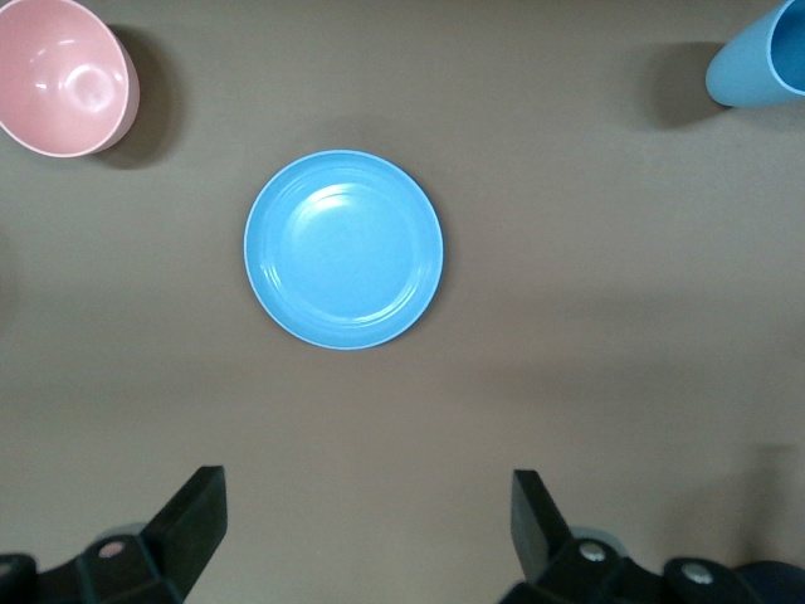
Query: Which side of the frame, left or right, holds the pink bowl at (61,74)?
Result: left
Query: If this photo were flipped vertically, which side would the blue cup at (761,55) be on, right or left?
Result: right
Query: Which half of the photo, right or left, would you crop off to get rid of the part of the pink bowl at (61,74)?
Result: left
